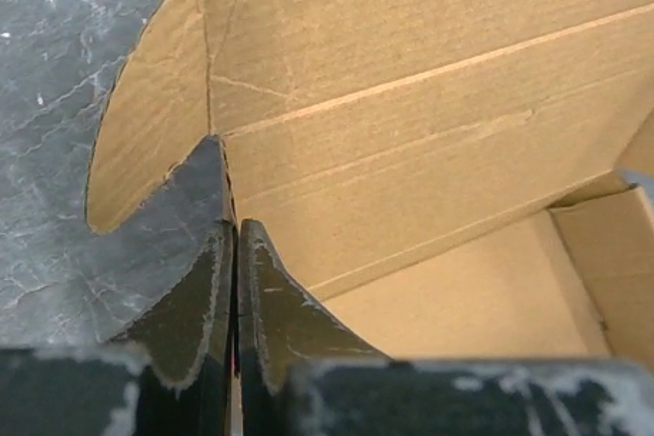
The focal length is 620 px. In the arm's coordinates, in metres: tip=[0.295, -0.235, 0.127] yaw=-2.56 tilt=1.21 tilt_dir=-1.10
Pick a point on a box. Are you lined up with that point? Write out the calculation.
Box: pixel (430, 57)
Spot straight below the gripper: (160, 286)
Error right in the image ≈ 0.042 m
Error up in the image ≈ 0.042 m
Image right, in the arm's axes = (cos(yaw), sin(yaw)) = (cos(-2.56), sin(-2.56)) = (-0.836, -0.549)
Image up, in the arm's axes = (-sin(yaw), cos(yaw)) = (0.549, -0.836)
Move = error right × image right + error up × image up = 0.042 × (-0.836, -0.549) + 0.042 × (0.549, -0.836) = (-0.012, -0.058) m
Goal = tip + move = (0.295, -0.235) + (-0.012, -0.058) = (0.283, -0.293) m
Length of the move = √((-0.012)² + (-0.058)²) = 0.059 m
Lined up (within 0.02 m)? 0.059 ≥ 0.02, so no
